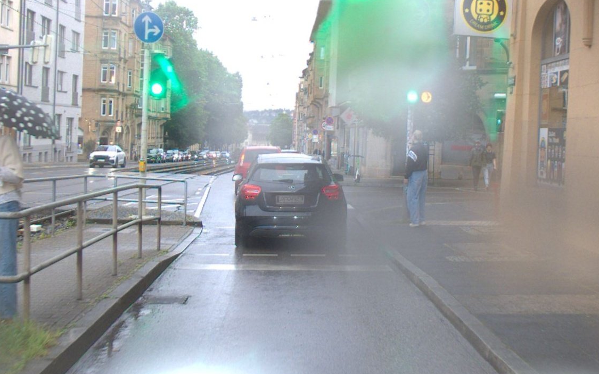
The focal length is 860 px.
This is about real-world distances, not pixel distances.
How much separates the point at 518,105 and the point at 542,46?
3.65 ft

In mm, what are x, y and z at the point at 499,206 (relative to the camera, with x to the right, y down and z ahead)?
(4009, 365, 17260)

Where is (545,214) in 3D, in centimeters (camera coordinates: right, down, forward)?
(429, 45, 1496)

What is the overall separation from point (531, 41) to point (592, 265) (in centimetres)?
599

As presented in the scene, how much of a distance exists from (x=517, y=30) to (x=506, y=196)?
3.00m

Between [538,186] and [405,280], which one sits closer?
[405,280]

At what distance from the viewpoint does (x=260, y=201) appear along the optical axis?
12845 millimetres

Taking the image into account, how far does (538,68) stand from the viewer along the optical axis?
15375 millimetres

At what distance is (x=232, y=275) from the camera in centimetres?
1055

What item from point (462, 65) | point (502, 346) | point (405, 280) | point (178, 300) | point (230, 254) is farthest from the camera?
point (462, 65)

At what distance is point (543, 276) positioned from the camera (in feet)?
31.9

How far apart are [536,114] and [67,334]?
10992 mm

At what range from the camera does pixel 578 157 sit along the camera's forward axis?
12889 millimetres

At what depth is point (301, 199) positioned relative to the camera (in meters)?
12.8

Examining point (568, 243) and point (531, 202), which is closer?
point (568, 243)

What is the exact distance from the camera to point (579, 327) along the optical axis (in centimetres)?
704

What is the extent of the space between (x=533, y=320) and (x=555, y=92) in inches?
348

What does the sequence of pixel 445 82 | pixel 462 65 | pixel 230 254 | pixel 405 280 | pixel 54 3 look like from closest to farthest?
pixel 405 280 → pixel 230 254 → pixel 445 82 → pixel 462 65 → pixel 54 3

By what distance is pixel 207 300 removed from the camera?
887 centimetres

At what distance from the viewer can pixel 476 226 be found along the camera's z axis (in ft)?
51.5

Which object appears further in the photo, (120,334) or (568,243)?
(568,243)

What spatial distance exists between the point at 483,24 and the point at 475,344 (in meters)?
10.0

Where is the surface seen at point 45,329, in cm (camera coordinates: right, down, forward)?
(-183, 98, 626)
